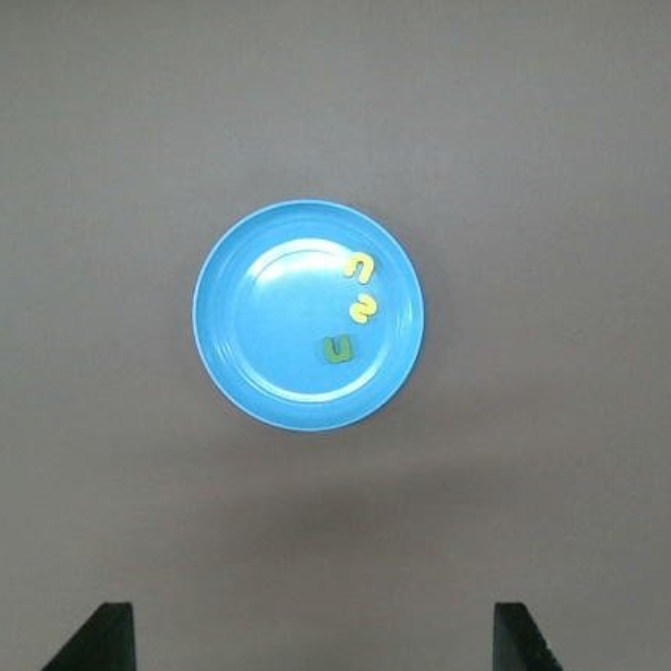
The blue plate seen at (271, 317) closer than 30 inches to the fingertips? Yes
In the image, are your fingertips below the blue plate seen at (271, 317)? Yes
